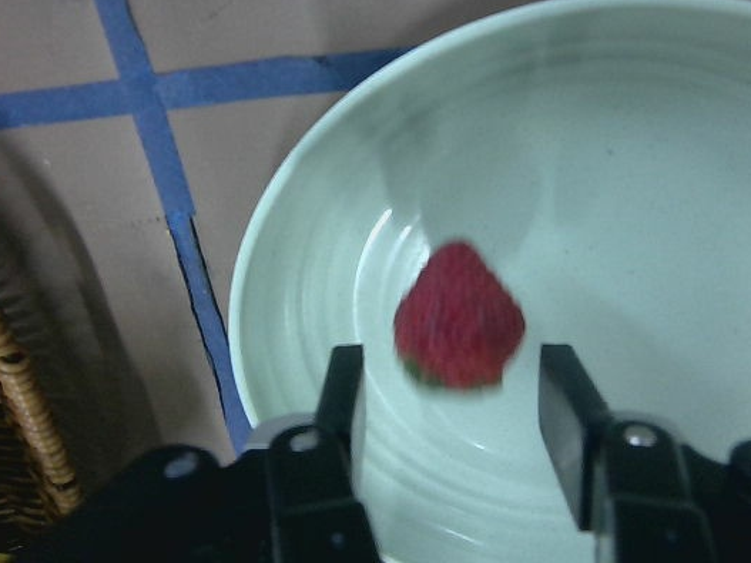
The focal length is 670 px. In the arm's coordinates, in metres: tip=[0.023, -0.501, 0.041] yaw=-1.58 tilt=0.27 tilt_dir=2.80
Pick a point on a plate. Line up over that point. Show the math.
Plate: at (633, 148)
Spot straight below the gripper: (455, 356)
Error right in the picture: about 0.043 m
Error up in the picture: about 0.047 m
Picture right, in the arm's axes = (cos(yaw), sin(yaw)) = (cos(-1.58), sin(-1.58)) = (-0.009, -1.000)
Picture up, in the arm's axes = (-sin(yaw), cos(yaw)) = (1.000, -0.009)
Move = error right * picture right + error up * picture up = 0.043 * (-0.009, -1.000) + 0.047 * (1.000, -0.009) = (0.047, -0.043) m
Goal = tip + move = (0.023, -0.501) + (0.047, -0.043) = (0.070, -0.544) m
Distance to move = sqrt(0.047^2 + (-0.043)^2) = 0.064 m
Lined up before moving (within 0.02 m)? 0.064 >= 0.02, so no
